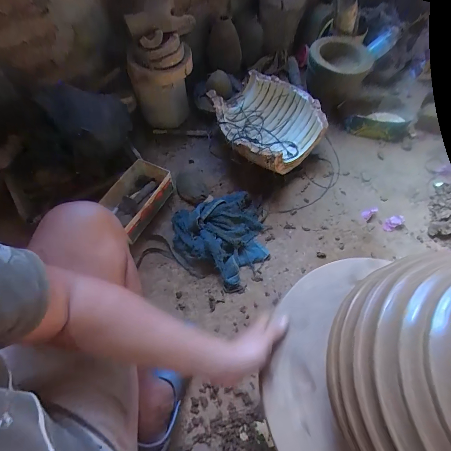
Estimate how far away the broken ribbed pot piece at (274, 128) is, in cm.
94.0
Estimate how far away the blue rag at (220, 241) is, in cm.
80.5
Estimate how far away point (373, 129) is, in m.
0.99
